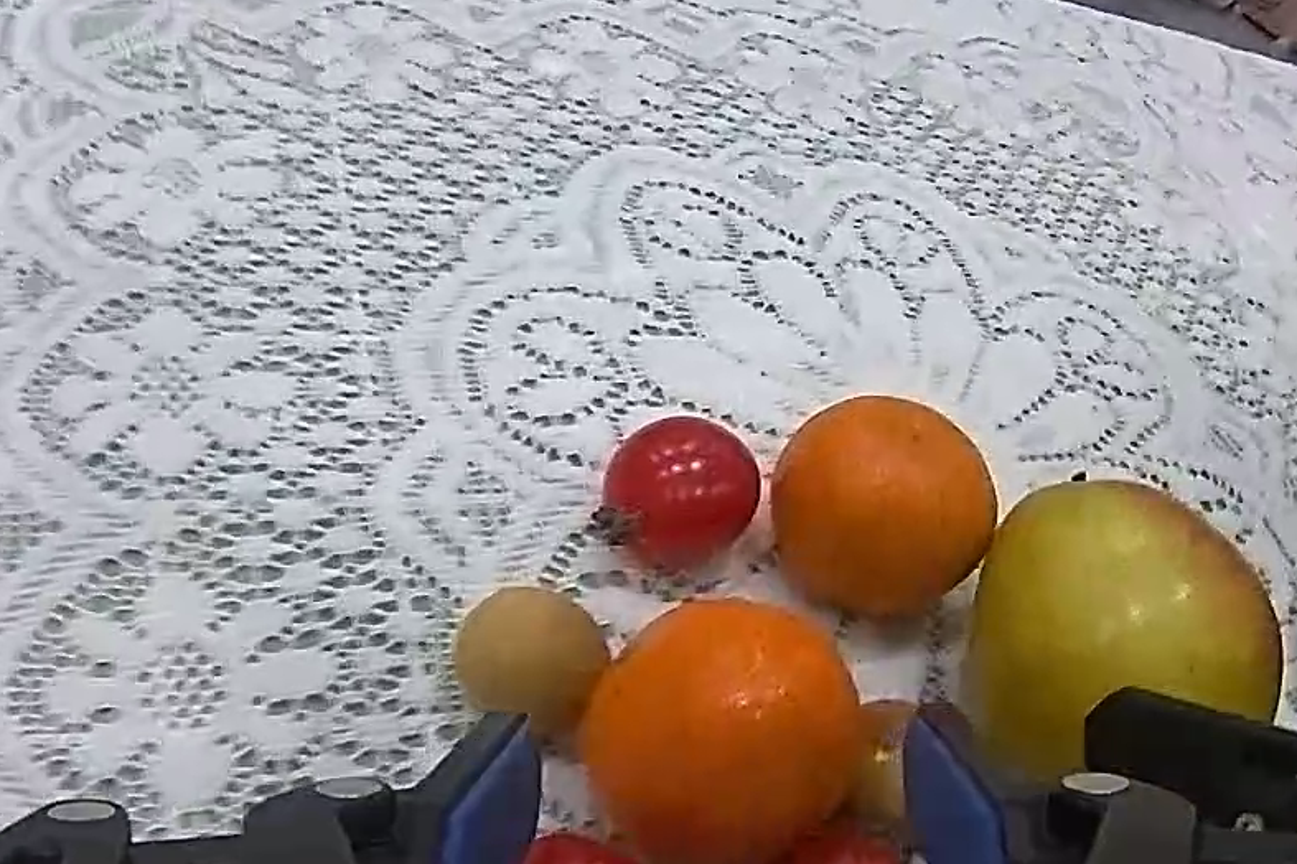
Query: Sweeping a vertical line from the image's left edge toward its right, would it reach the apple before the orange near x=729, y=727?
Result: no
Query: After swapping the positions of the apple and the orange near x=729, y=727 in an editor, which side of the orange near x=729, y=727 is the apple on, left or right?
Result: left
